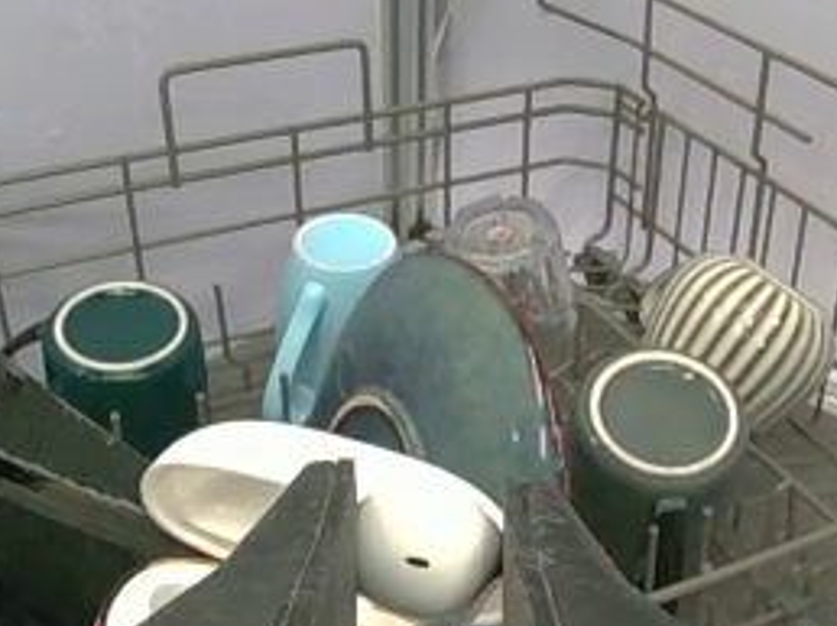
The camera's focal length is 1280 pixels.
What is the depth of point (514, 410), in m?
0.459
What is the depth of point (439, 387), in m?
0.484
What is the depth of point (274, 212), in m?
0.897
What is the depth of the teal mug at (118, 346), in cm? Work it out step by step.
Real size ≈ 8.9 cm
Opposite edges: (58, 306), (201, 402)
Size in pixels = √((201 − 58)² + (402 − 306)²) = 172 px
Distance from the camera = focal length × real size ÷ size in pixels = 1280 × 8.9 ÷ 172 = 66.2 cm
